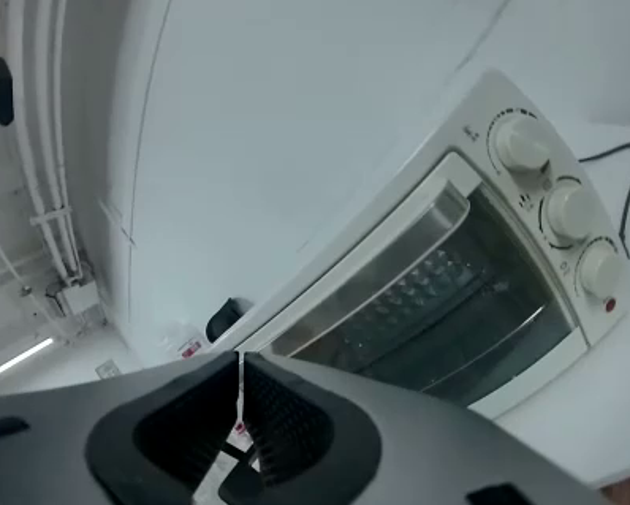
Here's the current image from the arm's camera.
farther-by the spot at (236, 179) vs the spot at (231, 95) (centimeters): 16
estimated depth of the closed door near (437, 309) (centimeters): 42
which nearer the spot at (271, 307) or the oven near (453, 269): spot at (271, 307)
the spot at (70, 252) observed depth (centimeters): 166
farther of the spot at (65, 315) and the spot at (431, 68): spot at (65, 315)
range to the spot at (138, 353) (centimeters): 365
